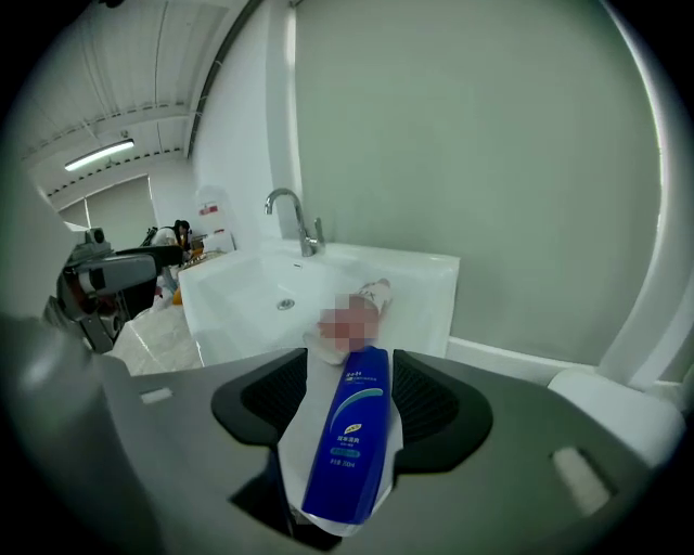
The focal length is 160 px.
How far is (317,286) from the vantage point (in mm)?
551

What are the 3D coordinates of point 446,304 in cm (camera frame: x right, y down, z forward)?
(18.4, 6.1, 27.8)

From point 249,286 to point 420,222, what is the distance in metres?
0.748

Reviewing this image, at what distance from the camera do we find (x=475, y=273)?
1.479 ft

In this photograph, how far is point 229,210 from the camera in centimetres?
124.8

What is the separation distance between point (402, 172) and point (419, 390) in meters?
0.585

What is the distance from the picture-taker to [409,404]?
2.83 inches

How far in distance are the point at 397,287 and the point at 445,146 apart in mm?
439

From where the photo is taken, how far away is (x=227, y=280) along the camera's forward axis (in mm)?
616

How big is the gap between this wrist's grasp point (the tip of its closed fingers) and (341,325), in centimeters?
11.5

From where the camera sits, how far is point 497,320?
441 mm

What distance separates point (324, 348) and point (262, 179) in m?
0.875

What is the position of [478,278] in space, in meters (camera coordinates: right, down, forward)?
(0.423, 0.020, 0.448)

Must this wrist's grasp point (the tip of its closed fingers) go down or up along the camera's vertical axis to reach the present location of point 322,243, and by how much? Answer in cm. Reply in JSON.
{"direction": "up", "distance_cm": 15.6}

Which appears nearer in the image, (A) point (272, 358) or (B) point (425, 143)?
(A) point (272, 358)

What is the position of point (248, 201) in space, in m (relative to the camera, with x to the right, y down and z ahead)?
(-0.633, -0.452, 0.906)

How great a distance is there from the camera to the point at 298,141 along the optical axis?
68.5 cm

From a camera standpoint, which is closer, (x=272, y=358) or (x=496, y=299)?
(x=272, y=358)

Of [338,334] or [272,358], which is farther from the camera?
[338,334]

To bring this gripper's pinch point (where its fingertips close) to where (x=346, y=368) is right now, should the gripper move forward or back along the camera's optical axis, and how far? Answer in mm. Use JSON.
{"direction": "forward", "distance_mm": 69}

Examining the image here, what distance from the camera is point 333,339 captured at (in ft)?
0.649

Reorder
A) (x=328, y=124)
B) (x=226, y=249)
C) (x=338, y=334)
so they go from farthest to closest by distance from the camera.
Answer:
(x=226, y=249) → (x=328, y=124) → (x=338, y=334)

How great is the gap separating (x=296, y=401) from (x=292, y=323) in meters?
0.443

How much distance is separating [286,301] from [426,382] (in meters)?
0.591

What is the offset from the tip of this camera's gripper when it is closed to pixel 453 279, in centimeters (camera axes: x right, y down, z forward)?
(25.5, -3.6, 23.9)

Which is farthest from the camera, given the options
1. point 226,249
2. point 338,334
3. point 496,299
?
point 226,249

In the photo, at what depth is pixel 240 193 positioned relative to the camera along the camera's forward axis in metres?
0.962
